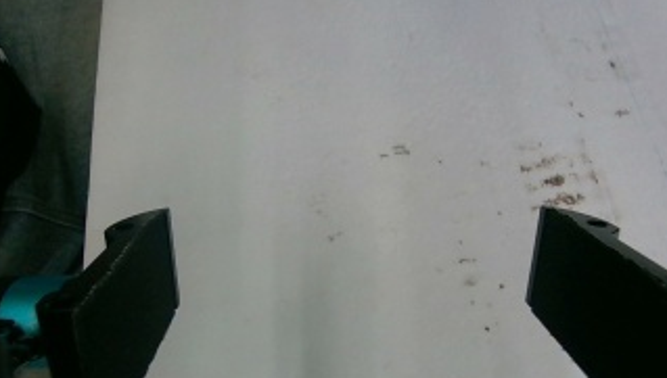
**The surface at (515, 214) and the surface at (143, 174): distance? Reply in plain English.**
That's roughly 192mm.

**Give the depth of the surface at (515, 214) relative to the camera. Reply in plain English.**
It's 235mm away.

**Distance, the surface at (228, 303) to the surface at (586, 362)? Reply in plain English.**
That's roughly 157mm.

